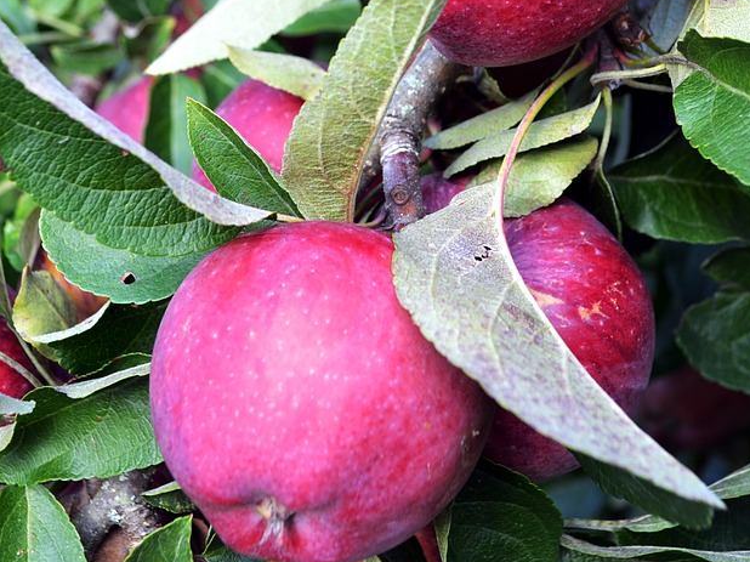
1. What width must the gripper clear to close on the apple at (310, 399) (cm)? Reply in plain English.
The apple at (310, 399): about 7.4cm.
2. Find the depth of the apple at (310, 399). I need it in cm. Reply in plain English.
The apple at (310, 399) sits about 34.7cm away.
